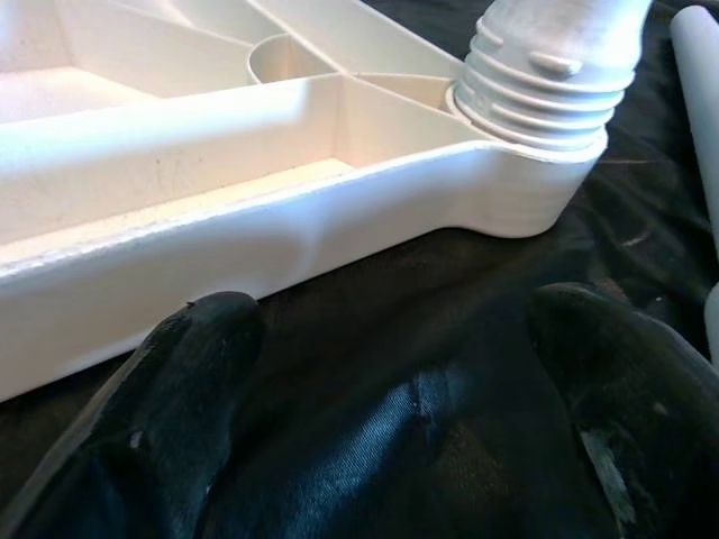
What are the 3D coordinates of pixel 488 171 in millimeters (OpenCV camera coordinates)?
(41, -29, 146)

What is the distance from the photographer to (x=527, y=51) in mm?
135

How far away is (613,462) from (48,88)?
0.818 feet

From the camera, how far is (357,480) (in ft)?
0.32

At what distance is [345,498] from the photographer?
0.312 ft

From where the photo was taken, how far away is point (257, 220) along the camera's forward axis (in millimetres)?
118

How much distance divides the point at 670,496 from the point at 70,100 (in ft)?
0.79

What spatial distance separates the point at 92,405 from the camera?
0.203 feet

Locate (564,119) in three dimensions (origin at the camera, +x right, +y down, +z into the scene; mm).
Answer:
(64, -43, 140)

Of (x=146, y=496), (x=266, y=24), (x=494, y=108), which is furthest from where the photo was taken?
(x=266, y=24)

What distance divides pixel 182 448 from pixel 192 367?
0.01 m

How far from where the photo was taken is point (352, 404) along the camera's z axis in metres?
0.11

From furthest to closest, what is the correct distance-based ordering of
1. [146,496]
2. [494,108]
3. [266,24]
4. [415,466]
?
1. [266,24]
2. [494,108]
3. [415,466]
4. [146,496]

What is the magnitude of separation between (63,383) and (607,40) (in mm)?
167

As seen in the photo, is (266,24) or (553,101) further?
(266,24)

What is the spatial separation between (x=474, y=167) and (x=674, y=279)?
89 millimetres

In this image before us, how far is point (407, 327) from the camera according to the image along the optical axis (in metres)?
0.13

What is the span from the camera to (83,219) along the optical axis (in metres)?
0.15

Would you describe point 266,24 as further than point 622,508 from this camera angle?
Yes

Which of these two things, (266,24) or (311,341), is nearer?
(311,341)

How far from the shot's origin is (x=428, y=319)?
0.440 ft

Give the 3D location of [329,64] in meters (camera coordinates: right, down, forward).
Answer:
(-0.012, -0.080, 0.184)

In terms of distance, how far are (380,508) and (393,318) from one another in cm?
5.2
